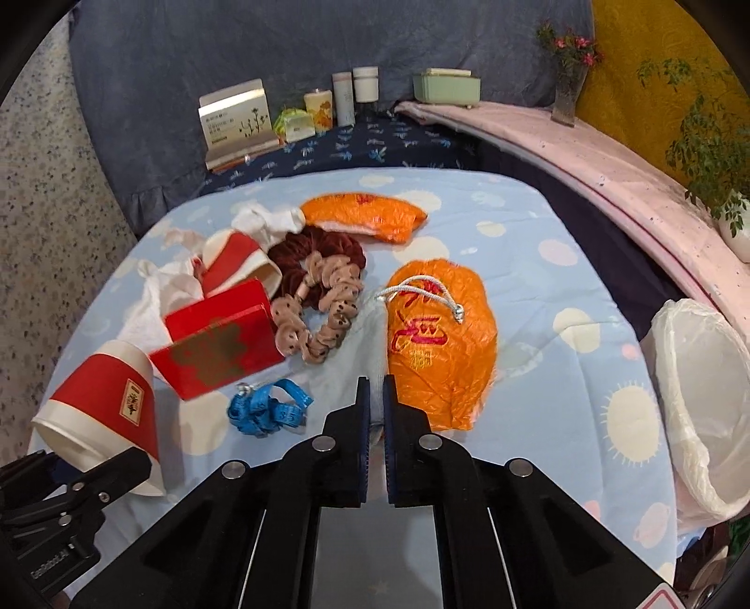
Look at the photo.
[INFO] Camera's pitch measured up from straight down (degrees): 43
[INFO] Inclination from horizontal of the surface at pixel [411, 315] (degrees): 10
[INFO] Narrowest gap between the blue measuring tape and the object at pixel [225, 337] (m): 0.028
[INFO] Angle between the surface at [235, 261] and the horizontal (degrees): 24
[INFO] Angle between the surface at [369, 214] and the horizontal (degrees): 21
